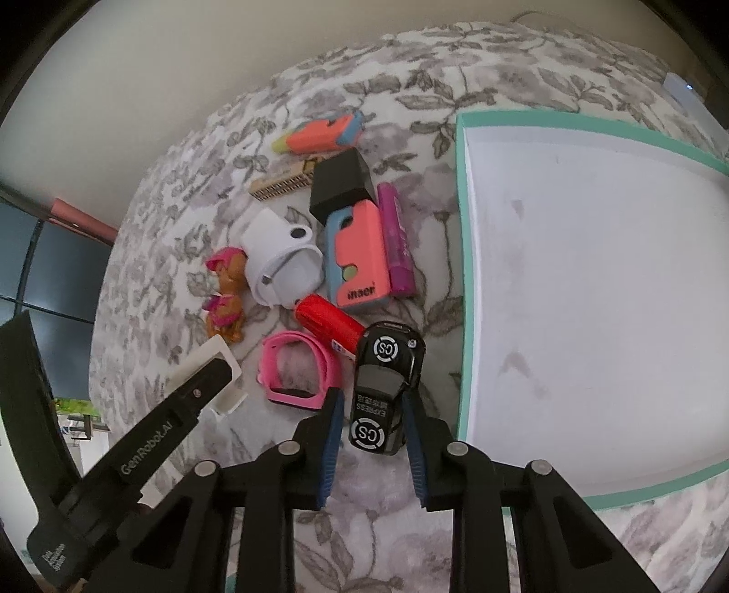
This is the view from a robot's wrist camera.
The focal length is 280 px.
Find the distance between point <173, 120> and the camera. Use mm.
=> around 431 millimetres
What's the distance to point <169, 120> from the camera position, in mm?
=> around 427 millimetres
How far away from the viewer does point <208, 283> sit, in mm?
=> around 250 millimetres
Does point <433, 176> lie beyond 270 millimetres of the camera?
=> no
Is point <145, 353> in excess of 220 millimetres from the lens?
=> yes
